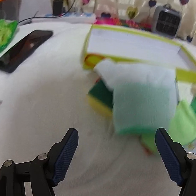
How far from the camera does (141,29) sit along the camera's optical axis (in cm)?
47.4

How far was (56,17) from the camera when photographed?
16.17 inches

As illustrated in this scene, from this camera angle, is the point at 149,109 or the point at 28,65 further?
the point at 28,65

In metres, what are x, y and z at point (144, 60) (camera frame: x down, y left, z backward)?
(-0.085, -0.104, -0.271)

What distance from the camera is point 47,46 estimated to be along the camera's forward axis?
273 millimetres

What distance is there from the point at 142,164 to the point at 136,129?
44mm

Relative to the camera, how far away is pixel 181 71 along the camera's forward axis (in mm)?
222

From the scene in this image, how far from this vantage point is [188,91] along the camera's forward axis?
22.6 cm

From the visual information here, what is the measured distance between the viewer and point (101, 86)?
170mm

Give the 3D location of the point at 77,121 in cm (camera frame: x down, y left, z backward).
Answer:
(3.0, 2.6, -16.6)

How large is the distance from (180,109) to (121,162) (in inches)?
4.49

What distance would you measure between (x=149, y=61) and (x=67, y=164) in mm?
265

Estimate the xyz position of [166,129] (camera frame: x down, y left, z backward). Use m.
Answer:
(0.038, -0.079, -0.135)

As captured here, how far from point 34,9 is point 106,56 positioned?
53.2cm

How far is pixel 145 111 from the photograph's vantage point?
0.460 ft

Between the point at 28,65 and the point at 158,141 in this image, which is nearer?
the point at 158,141

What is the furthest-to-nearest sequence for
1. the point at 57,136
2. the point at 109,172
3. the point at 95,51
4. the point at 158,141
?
1. the point at 95,51
2. the point at 57,136
3. the point at 109,172
4. the point at 158,141

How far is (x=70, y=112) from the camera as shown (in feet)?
0.57

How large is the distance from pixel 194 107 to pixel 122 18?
0.52 meters

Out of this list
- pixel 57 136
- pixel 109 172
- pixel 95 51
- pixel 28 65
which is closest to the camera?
pixel 109 172

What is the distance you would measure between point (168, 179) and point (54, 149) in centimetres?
13.5

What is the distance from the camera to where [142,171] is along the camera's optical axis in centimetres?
12.7

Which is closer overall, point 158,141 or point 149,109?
point 158,141
